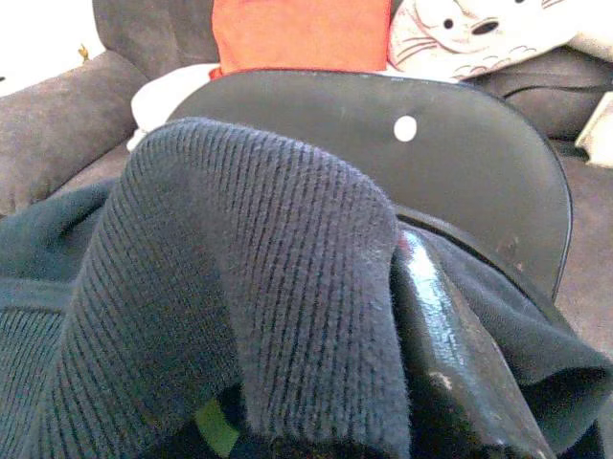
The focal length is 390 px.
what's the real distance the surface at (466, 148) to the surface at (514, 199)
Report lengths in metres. Close to 0.065 m.
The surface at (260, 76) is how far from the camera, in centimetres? Around 41.8 cm.
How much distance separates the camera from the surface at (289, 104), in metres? I'd estimate 0.404 m.
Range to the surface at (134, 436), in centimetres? It's roughly 6.0 cm from the lens.
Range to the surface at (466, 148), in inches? Depth: 14.6 in.
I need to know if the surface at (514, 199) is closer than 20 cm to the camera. No.
